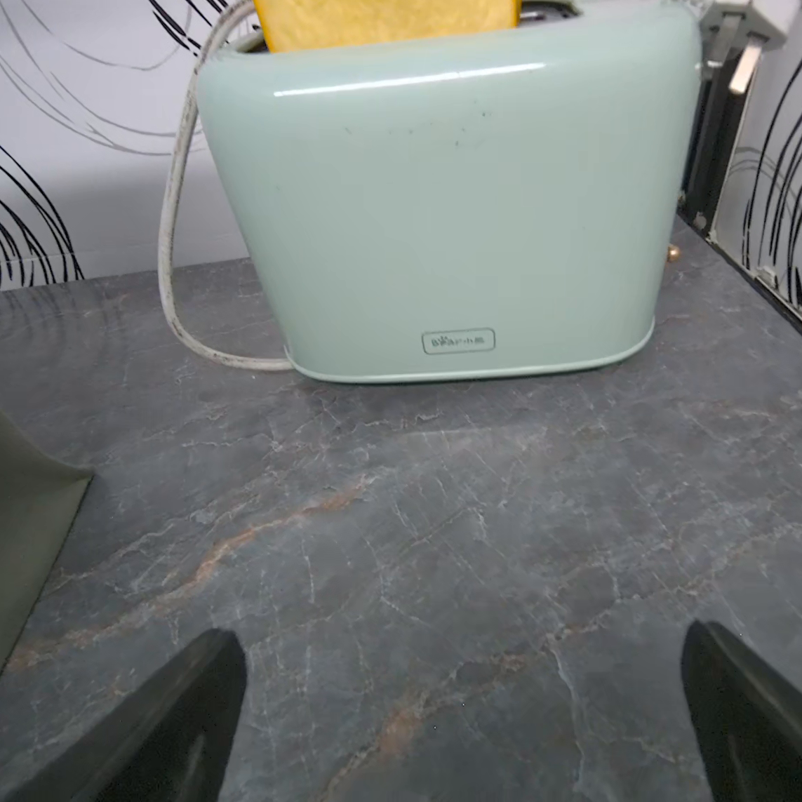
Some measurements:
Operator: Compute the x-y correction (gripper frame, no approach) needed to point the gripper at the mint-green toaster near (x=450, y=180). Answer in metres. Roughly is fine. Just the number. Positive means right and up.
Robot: -0.01, 0.07
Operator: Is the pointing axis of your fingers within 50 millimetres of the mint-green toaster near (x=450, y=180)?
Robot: no
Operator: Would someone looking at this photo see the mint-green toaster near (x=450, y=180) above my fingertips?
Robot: yes
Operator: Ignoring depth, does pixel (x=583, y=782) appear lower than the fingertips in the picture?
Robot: yes
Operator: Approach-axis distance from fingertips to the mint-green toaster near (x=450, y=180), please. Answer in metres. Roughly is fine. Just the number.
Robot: 0.15
